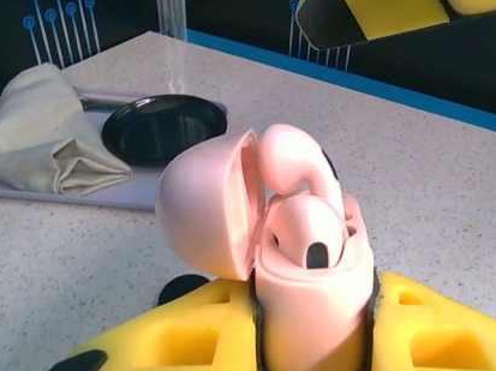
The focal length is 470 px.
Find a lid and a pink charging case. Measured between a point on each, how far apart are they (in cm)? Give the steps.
Lid: at (210, 195), depth: about 7.2 cm
Pink charging case: at (306, 249), depth: about 7.3 cm
Gap in the image plane: about 1.7 cm
Depth gap = 7.3 - 7.2 = 0.1 cm
Total distance = sqrt(gap in the image plane^2 + depth gap^2) = sqrt(1.7^2 + 0.1^2) = 1.7 cm
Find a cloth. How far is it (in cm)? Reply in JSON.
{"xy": [42, 147], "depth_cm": 47.7}
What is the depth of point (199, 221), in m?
0.07
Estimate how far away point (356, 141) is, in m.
0.63
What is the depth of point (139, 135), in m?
0.57
